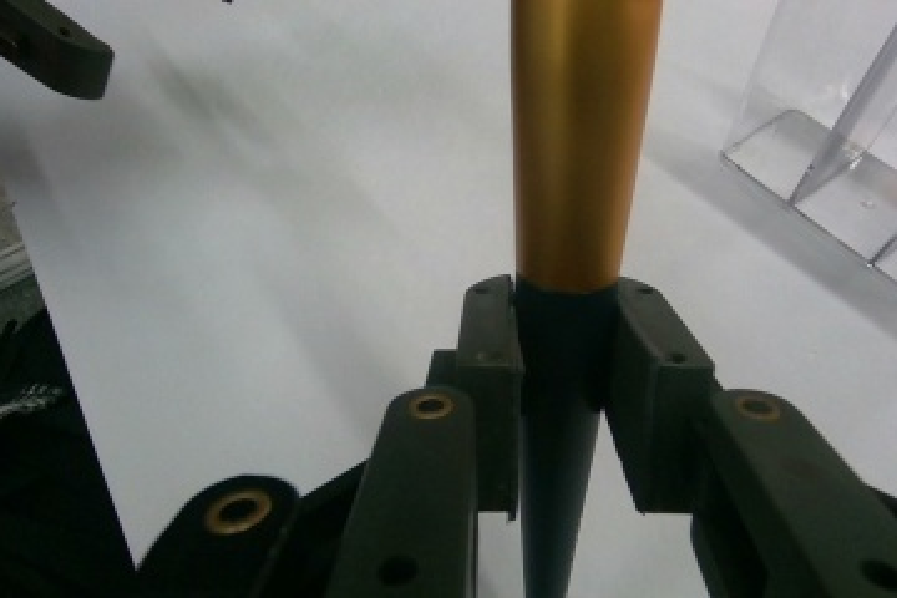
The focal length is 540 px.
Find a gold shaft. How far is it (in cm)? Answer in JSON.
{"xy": [584, 41], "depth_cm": 6.4}
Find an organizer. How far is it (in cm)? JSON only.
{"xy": [883, 133], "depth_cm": 19.1}
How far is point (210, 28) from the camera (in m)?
0.34
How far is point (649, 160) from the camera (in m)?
0.26
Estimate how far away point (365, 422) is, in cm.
20.1
